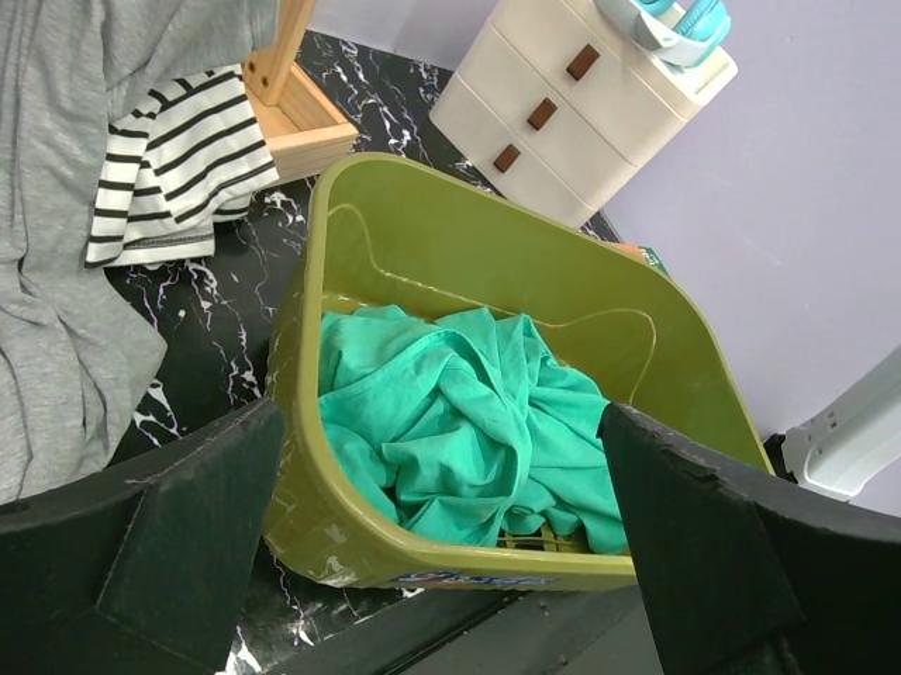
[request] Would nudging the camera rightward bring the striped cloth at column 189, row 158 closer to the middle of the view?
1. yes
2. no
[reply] 2.
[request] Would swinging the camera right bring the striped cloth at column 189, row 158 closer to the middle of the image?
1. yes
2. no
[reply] 2.
